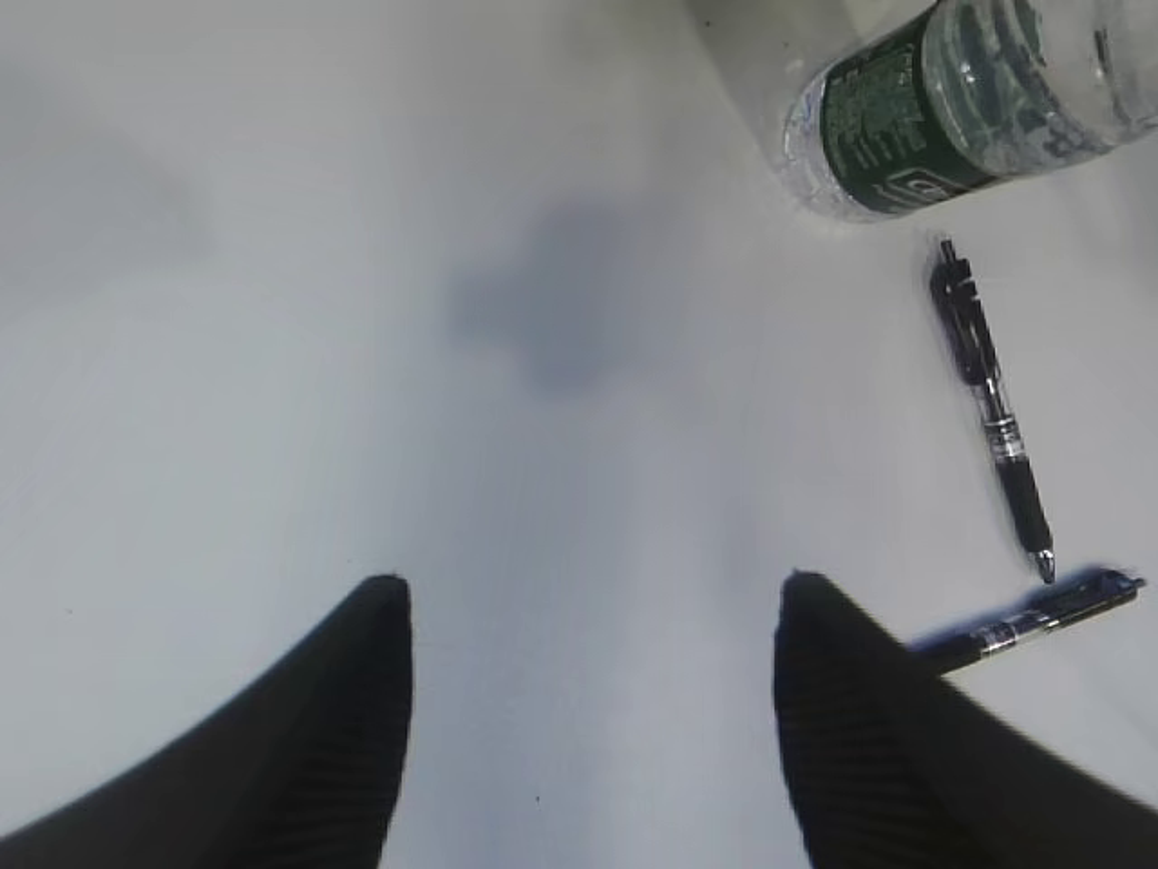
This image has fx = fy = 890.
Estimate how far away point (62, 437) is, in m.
0.257
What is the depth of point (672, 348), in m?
0.319
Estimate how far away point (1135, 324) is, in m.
0.392
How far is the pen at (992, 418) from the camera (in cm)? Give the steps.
Physical span ≈ 14.4 cm
Opposite edges: (940, 245), (1041, 576)
Apparent span = sqrt((1041 - 940)^2 + (576 - 245)^2) = 346 px
Depth = focal length * physical span / apparent span = 890 * 14.4 / 346 = 37.0 cm
